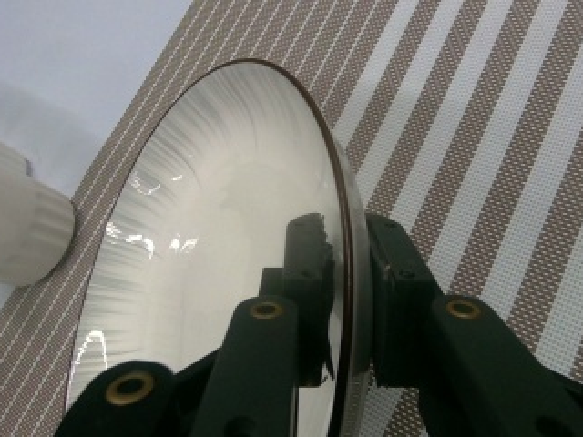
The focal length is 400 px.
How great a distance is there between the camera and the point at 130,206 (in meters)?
0.203

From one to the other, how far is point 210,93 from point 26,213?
123 millimetres

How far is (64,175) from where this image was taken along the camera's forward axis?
0.890 ft

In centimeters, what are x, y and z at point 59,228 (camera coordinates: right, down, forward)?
(-13.3, 0.6, 23.0)

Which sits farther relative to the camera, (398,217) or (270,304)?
(398,217)

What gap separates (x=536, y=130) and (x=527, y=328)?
8.1 cm

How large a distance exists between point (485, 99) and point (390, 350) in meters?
0.142

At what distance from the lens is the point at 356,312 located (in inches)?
2.98

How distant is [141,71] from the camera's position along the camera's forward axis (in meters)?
0.278

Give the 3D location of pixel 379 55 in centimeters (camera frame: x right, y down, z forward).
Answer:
(4.6, -8.5, 20.4)

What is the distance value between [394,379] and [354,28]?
7.73 inches

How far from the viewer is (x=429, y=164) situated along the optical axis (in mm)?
173

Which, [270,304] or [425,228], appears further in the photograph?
[425,228]

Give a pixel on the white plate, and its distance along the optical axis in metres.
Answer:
(217,264), 0.186 metres

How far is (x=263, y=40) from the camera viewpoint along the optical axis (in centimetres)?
24.1

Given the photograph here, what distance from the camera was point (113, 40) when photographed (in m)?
0.306

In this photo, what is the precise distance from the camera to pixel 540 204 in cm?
15.0

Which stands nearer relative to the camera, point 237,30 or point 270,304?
point 270,304
